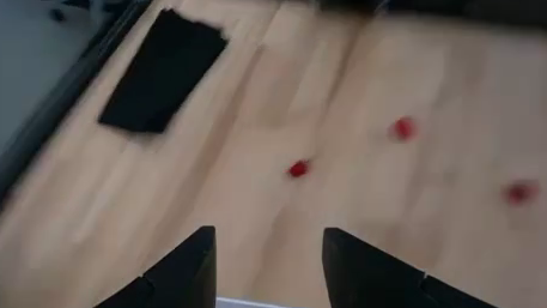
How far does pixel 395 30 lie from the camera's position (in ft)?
2.13

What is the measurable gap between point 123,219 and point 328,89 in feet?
1.15

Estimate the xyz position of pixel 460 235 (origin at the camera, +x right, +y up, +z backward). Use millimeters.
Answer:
(213, -94, -461)

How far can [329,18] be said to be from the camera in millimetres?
677

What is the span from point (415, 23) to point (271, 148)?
0.32 m

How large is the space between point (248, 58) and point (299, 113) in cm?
14.3

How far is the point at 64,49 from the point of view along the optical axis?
6.581 ft

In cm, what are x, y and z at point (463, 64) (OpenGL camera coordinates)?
(27.4, 12.9, -60.0)

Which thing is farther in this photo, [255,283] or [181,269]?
[255,283]

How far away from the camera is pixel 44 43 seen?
204.7 centimetres

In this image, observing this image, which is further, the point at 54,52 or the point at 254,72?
the point at 54,52

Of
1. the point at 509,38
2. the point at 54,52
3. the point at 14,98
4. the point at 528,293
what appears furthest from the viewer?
the point at 54,52

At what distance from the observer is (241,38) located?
26.35 inches

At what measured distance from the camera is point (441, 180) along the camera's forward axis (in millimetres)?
501

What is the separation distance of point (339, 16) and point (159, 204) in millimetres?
431

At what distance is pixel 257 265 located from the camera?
0.46 meters

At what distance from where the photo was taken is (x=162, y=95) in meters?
0.59

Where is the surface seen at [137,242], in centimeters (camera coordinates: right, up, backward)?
(-17.7, -11.4, -48.1)

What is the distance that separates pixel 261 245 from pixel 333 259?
38.2cm

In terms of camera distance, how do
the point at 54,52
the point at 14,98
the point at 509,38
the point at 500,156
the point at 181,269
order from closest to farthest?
the point at 181,269 → the point at 500,156 → the point at 509,38 → the point at 14,98 → the point at 54,52

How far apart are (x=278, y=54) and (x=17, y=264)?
0.49 metres

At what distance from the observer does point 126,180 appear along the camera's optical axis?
53.3cm

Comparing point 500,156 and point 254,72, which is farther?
point 254,72
